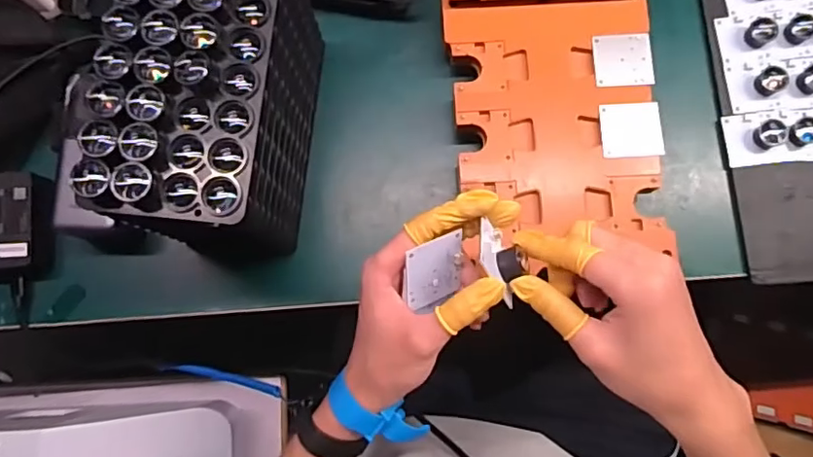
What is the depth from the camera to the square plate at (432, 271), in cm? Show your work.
Opposite edges: (461, 229), (411, 310)
Physical size across the view ≈ 6.0 cm
Size in the image = √((461 - 411)² + (310 - 229)²) = 95 px
Focal length ≈ 570 px
Depth = focal length · physical size / size in the image = 570 · 6.0 / 95 = 36.0 cm
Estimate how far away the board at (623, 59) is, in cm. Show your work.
Opposite edges: (593, 59), (652, 59)
Physical size across the view ≈ 5.0 cm
Size in the image = 652 - 593 = 59 px
Depth = focal length · physical size / size in the image = 570 · 5.0 / 59 = 48.3 cm
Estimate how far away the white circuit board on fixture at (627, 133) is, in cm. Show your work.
Opposite edges: (600, 130), (662, 130)
Physical size across the view ≈ 5.1 cm
Size in the image = 662 - 600 = 62 px
Depth = focal length · physical size / size in the image = 570 · 5.1 / 62 = 46.9 cm
